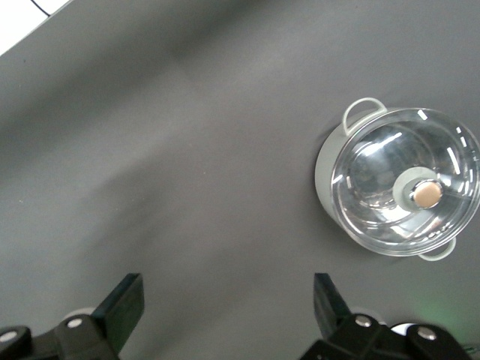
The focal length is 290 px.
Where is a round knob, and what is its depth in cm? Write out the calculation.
Pixel: (427, 191)
Endpoints: (412, 194), (442, 194)
Size in the image = 442 - 412 = 30 px
Actual size ≈ 3.9 cm
Distance = focal length · actual size / size in the image = 290 · 3.9 / 30 = 37.7 cm
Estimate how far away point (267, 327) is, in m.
0.659
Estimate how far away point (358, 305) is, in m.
0.644
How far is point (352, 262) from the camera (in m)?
0.624
